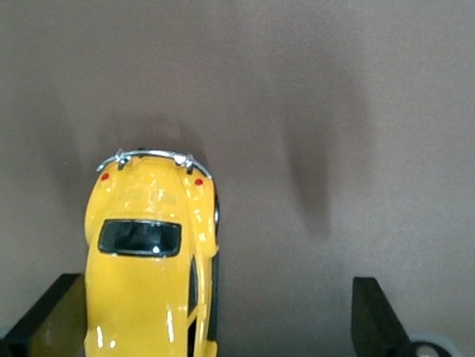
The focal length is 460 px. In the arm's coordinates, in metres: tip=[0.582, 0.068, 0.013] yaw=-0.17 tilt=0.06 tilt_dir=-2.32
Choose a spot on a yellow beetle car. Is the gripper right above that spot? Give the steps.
Yellow beetle car: pixel (151, 222)
Going straight down, the gripper lands at: (227, 263)
Error right in the image ≈ -0.022 m
Error up in the image ≈ 0.029 m
Image right, in the arm's axes = (cos(yaw), sin(yaw)) = (cos(-0.17), sin(-0.17)) = (0.986, -0.169)
Image up, in the arm's axes = (-sin(yaw), cos(yaw)) = (0.169, 0.986)
Move = error right × image right + error up × image up = -0.022 × (0.986, -0.169) + 0.029 × (0.169, 0.986) = (-0.017, 0.032) m
Goal = tip + move = (0.582, 0.068) + (-0.017, 0.032) = (0.565, 0.100) m
Distance to move = √((-0.017)² + 0.032²) = 0.036 m
Lined up (within 0.02 m)? 0.036 ≥ 0.02, so no
